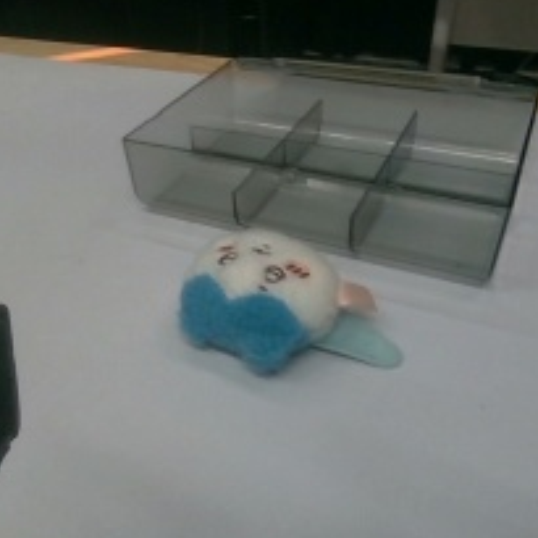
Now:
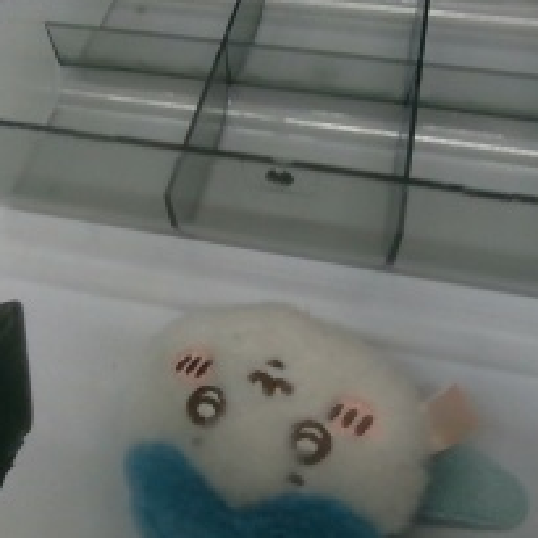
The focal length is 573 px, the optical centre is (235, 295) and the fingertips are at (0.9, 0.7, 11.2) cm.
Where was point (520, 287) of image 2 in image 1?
[428, 268]
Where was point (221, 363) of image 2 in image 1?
[240, 246]
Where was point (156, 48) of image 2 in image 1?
[249, 143]
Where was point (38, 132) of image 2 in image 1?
[181, 154]
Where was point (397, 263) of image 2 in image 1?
[360, 254]
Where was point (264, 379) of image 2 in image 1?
[259, 251]
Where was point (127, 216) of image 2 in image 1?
[212, 220]
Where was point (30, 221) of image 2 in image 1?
[158, 218]
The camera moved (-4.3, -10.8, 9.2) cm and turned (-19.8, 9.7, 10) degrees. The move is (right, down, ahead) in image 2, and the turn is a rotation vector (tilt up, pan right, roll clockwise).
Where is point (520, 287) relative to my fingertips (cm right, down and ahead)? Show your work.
In image 1: (428, 268)
Lens distortion: small
Corrected for the turn = (428, 268) rotated by (19.8, -9.7, -10) degrees = (311, 37)
Disparity in y = 37 − 287 = -250 px
Pixels from centre = 37 − 295 = -258 px
Depth = (focal length × move down − pixels from centre × move ahead) ÷ disparity = (573 × (-10.8) − (-258) × 9.2) ÷ (-250) = (-6188.4 − (-2373.6)) ÷ (-250) = -3814.8 ÷ (-250) = 15.3 cm
Right of the camera = (x − centre x) × depth ÷ focal length = (520 − 235) × 15.3 ÷ 573 = 7.6 cm
Down from the camera = (y − centre y) × depth ÷ focal length = (287 − 295) × 15.3 ÷ 573 = -0.2 cm
From the fingertips = (right, down, depth) − fingertips = (7.6, -0.2, 15.3) − (0.9, 0.7, 11.2) = (6.7, -0.9, 4.1) cm
Is that point where the fingertips would close? no
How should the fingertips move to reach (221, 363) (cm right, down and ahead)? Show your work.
In image 1: (240, 246)
Lens distortion: small
Corrected for the turn = (240, 246) rotated by (19.8, -9.7, -10) degrees = (109, 39)
Disparity in y = 39 − 363 = -324 px
Pixels from centre = 39 − 295 = -256 px
Depth = (focal length × move down − pixels from centre × move ahead) ÷ disparity = (573 × (-10.8) − (-256) × 9.2) ÷ (-324) = (-6188.4 − (-2355.2)) ÷ (-324) = -3833.2 ÷ (-324) = 11.8 cm
Right of the camera = (x − centre x) × depth ÷ focal length = (221 − 235) × 11.8 ÷ 573 = -0.3 cm
Down from the camera = (y − centre y) × depth ÷ focal length = (363 − 295) × 11.8 ÷ 573 = 1.4 cm
From the fingertips = (right, down, depth) − fingertips = (-0.3, 1.4, 11.8) − (0.9, 0.7, 11.2) = (-1.2, 0.7, 0.6) cm
Is that point where the fingertips would close? yes
